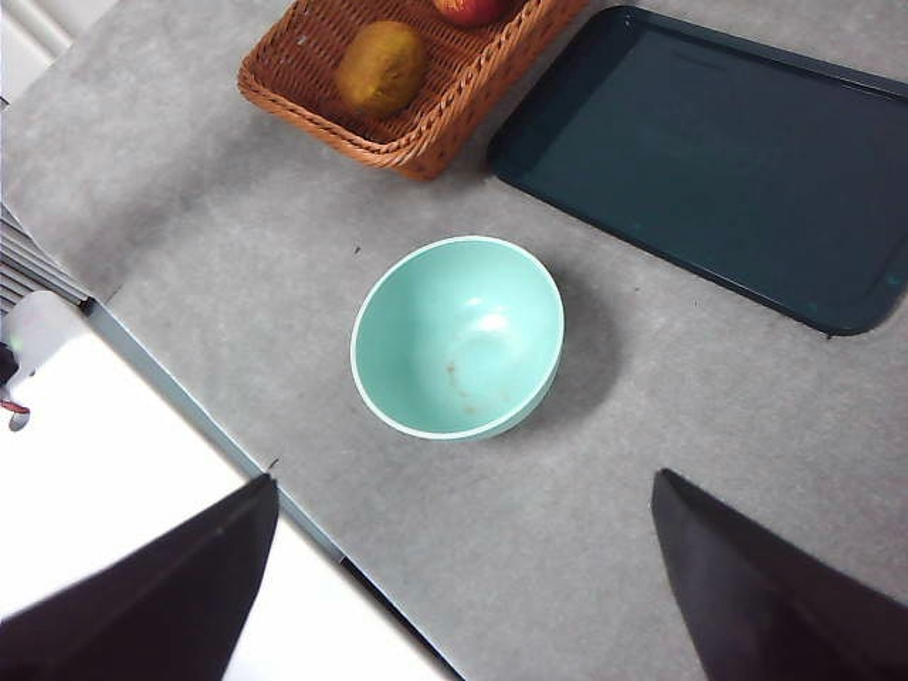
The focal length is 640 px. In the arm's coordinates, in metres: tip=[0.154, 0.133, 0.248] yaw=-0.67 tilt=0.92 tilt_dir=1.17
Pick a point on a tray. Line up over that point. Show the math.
Tray: at (717, 158)
Going straight down, the gripper lands at: (616, 614)
Error right in the image ≈ 0.091 m
Error up in the image ≈ 0.256 m
Image right, in the arm's axes = (cos(yaw), sin(yaw)) = (cos(-0.67), sin(-0.67)) = (0.784, -0.621)
Image up, in the arm's axes = (-sin(yaw), cos(yaw)) = (0.621, 0.784)
Move = error right × image right + error up × image up = 0.091 × (0.784, -0.621) + 0.256 × (0.621, 0.784) = (0.230, 0.144) m
Target = tip + move = (0.154, 0.133) + (0.230, 0.144) = (0.384, 0.277) m
Distance to move = √(0.230² + 0.144²) = 0.271 m
Lined up to begin with (within 0.02 m)? 0.271 ≥ 0.02, so no
